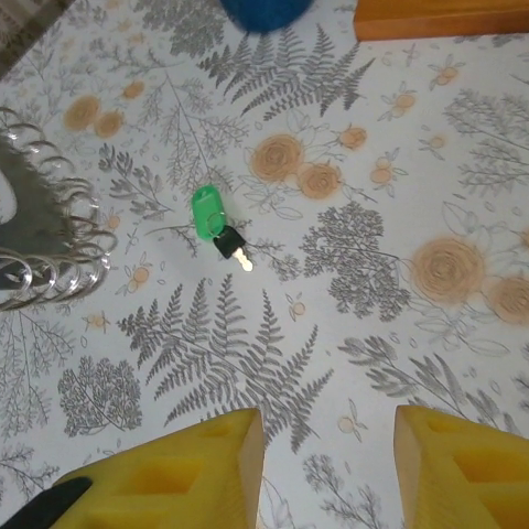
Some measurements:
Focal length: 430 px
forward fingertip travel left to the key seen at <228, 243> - 20 cm
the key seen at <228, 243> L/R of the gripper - left
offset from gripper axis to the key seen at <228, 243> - 6 cm left and 4 cm down
